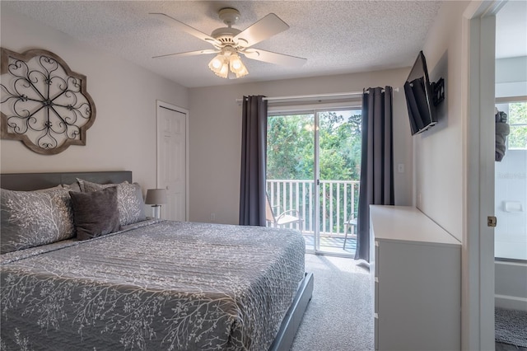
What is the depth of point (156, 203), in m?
3.29
